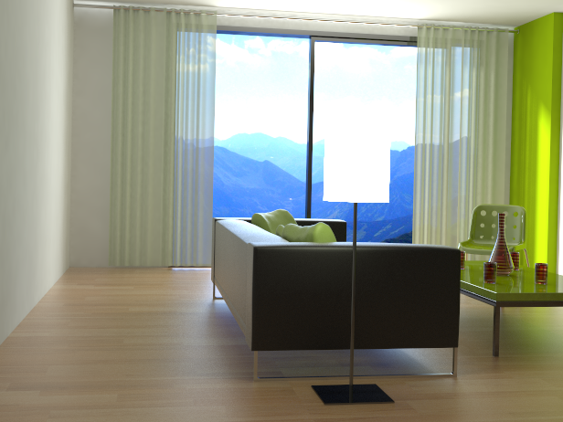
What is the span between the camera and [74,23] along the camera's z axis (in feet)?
26.3

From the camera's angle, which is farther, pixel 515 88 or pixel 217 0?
pixel 515 88

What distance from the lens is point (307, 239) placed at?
161 inches

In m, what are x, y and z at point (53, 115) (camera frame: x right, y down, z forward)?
(-1.83, -0.77, 6.55)

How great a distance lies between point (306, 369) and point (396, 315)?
54 centimetres

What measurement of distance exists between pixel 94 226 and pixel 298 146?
7037 mm

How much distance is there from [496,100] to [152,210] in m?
3.82

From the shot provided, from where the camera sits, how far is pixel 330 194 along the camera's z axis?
3.45 metres

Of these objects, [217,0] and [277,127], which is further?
[277,127]

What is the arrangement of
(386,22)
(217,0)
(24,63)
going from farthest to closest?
(386,22) → (217,0) → (24,63)

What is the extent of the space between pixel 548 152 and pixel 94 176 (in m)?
4.52

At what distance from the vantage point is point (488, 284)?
4712 millimetres

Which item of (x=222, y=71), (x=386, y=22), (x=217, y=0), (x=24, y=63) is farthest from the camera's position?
(x=222, y=71)

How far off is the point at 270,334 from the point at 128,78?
487cm

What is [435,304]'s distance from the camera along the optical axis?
12.7 feet

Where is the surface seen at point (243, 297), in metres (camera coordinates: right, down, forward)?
(-0.19, 0.44, 4.13)

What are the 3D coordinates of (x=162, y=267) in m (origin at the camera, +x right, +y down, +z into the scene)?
(-1.21, 0.57, 8.28)

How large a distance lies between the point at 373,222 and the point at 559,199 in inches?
271

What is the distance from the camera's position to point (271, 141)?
1465 cm

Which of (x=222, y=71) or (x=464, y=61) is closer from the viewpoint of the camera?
(x=464, y=61)

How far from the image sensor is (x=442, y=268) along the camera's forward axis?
3.86 metres

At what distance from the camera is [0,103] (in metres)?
4.27

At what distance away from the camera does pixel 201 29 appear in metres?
8.08
